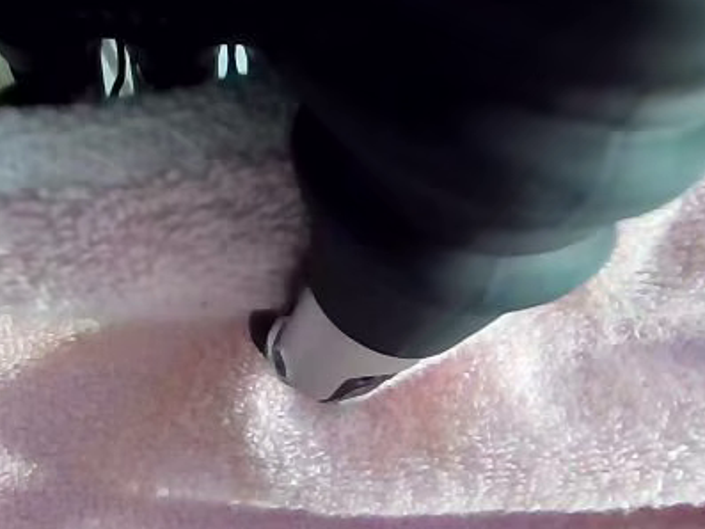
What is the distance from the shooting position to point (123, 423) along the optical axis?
0.122m

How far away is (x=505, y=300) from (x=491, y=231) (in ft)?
0.049

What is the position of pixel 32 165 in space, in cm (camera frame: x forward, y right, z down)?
(9.8, -6.1, -1.9)

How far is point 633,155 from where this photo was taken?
0.062m

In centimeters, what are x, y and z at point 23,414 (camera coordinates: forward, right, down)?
(12.2, -8.0, 3.6)

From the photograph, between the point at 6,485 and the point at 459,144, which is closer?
the point at 459,144

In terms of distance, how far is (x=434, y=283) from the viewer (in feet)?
0.246

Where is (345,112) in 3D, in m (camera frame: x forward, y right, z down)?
(0.063, -0.001, -0.017)

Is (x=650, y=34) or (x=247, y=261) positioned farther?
(x=247, y=261)

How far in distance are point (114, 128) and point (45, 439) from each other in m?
0.078

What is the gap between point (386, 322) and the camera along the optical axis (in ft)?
0.269

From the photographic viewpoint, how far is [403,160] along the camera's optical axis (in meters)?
0.062

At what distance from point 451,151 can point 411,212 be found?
11 mm

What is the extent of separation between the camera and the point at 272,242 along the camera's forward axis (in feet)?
0.340

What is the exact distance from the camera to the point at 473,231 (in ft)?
0.224

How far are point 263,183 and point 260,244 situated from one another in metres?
0.012

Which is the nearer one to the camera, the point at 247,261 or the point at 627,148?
the point at 627,148

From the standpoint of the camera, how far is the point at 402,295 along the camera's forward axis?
77 mm

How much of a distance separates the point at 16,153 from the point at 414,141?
80 mm

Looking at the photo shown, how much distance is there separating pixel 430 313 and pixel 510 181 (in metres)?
0.026

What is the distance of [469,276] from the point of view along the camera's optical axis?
0.074 meters
